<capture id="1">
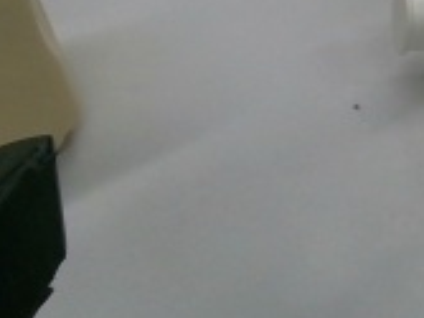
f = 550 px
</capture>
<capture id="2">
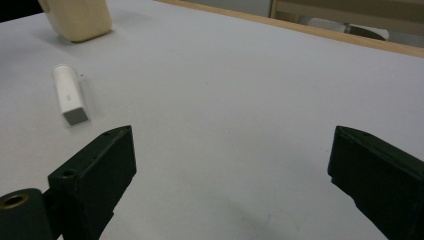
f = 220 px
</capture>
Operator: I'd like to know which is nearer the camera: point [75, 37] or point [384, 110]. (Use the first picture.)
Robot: Measured from the camera, the closer of point [75, 37] and point [384, 110] is point [384, 110].
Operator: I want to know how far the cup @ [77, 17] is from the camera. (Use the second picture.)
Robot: Relative to the camera, the cup @ [77, 17] sits at a depth of 33 cm.
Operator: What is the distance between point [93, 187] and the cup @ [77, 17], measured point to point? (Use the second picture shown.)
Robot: Measured in 3D, the distance from point [93, 187] to the cup @ [77, 17] is 37 cm.
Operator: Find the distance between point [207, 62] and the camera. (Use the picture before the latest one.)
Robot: The depth of point [207, 62] is 24 cm.
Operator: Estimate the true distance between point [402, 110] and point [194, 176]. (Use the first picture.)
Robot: Straight-line distance, point [402, 110] to point [194, 176]: 8 cm.
